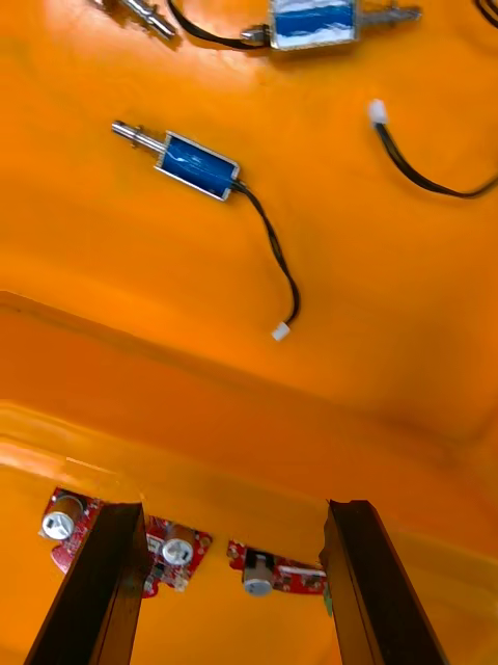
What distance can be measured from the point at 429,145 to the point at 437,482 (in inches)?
5.54

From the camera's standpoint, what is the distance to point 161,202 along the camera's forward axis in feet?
0.566

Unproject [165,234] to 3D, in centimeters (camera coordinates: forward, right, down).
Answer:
(17.7, -3.2, -3.8)

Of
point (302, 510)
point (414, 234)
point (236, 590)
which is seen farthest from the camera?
point (236, 590)

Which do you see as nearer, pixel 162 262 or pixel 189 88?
pixel 189 88

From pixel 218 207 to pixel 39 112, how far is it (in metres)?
0.081

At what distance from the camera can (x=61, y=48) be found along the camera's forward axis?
15.4 cm

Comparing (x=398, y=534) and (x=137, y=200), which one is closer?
(x=398, y=534)

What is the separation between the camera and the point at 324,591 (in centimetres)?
24.1

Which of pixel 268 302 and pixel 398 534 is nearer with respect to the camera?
pixel 398 534

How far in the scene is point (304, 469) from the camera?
0.156 metres

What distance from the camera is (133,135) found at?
0.156 meters

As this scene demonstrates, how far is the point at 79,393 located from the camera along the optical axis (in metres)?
0.151

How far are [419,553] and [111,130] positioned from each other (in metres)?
0.201

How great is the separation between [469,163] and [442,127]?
1.8cm

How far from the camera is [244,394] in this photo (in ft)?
0.614

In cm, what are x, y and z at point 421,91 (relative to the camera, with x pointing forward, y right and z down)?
(15.2, 6.9, -8.7)

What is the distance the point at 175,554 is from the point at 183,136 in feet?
0.660

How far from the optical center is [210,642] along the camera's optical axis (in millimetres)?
269

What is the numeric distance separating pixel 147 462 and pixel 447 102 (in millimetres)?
173

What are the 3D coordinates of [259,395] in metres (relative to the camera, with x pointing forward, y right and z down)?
(0.191, 0.010, 0.034)

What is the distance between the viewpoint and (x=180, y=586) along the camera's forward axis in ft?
0.755

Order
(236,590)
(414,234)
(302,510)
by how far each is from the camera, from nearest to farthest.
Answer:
(302,510) → (414,234) → (236,590)
